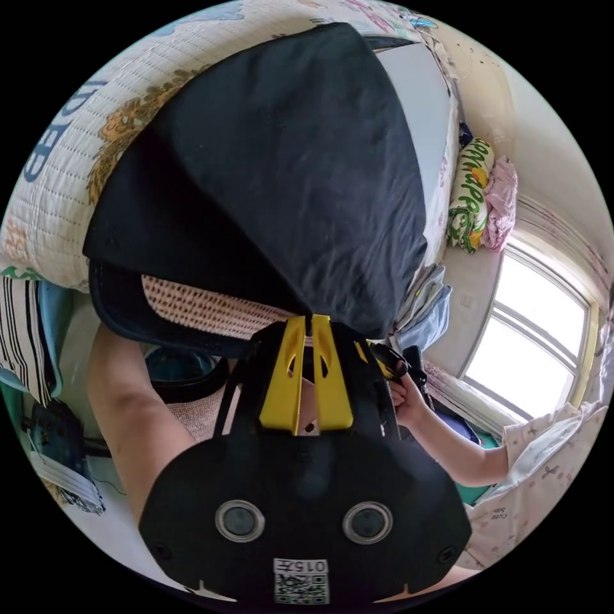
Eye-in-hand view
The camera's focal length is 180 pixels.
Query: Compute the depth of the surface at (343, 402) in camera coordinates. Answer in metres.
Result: 0.067m
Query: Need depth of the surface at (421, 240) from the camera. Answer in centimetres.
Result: 40.7cm
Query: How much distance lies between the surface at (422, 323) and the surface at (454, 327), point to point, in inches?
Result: 36.4in
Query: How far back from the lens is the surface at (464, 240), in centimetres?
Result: 107.9cm
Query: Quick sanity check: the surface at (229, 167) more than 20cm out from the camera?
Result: no
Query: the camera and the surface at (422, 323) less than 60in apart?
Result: yes
